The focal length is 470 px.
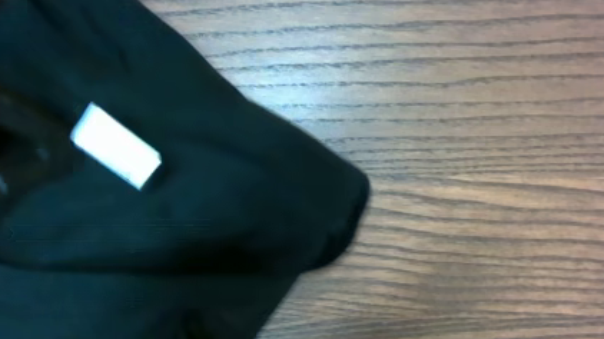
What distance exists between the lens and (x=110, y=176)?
21.9cm

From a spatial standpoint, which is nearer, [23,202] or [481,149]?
[23,202]

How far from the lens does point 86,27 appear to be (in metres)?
0.216

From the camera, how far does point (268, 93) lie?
23.0 cm

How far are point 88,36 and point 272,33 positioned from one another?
0.280 feet

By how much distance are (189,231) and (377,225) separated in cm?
9.3

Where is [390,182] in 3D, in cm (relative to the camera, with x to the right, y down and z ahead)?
(4.4, 0.7, 23.4)

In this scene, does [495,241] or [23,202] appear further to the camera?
[495,241]

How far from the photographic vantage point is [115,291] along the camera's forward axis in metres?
0.220

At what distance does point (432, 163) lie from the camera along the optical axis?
236mm

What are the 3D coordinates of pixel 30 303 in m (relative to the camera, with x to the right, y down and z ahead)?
(-0.130, 0.064, 0.216)

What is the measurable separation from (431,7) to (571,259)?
149mm

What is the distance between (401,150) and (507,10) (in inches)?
3.53

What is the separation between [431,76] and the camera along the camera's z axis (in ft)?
0.776

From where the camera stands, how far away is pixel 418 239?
23.4 centimetres

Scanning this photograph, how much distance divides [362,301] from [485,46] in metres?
0.143

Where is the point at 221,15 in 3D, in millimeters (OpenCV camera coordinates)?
(-39, -75, 229)

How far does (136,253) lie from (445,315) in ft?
0.519

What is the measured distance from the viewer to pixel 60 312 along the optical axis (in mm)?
217

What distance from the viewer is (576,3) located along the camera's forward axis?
243mm
